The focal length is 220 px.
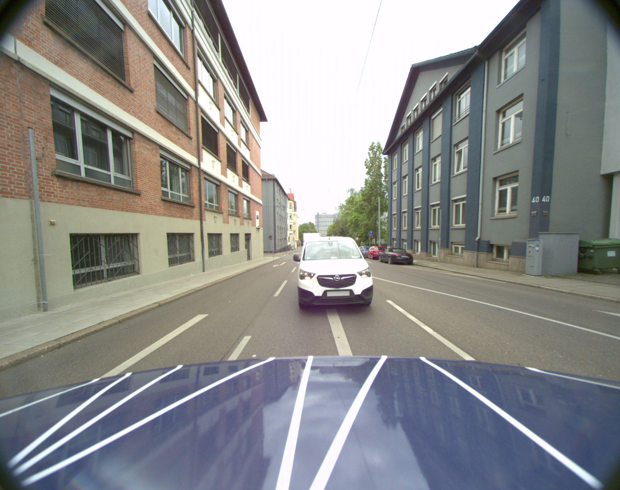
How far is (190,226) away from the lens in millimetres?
11689

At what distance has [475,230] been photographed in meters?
13.7

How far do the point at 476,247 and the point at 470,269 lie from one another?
1449 mm

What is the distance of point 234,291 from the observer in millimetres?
8625

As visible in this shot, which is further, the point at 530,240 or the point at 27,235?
the point at 530,240

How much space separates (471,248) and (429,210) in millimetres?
6239

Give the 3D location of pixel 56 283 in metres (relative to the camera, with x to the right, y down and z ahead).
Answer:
(-6.46, 0.91, 5.52)

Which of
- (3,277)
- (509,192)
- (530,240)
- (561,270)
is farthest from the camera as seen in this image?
(509,192)

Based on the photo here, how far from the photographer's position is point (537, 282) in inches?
353

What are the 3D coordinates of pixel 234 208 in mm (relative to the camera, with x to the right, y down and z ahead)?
(-6702, -3381, 18920)

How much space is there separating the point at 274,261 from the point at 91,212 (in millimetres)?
18131

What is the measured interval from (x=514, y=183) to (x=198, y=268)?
19.5 meters

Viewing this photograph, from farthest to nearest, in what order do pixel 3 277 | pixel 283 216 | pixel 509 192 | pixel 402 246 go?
pixel 283 216 > pixel 402 246 > pixel 509 192 > pixel 3 277

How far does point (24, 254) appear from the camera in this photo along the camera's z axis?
193 inches

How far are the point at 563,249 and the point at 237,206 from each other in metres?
20.6

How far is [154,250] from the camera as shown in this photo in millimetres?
8945

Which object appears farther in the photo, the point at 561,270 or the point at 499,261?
the point at 499,261

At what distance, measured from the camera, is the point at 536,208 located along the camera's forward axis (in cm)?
998

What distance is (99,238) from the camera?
6.79 meters

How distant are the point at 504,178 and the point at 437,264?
707 cm

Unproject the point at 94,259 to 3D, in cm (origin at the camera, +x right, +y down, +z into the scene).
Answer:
(-669, 36, 672)

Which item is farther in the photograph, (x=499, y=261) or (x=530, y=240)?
(x=499, y=261)

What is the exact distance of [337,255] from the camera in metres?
6.58
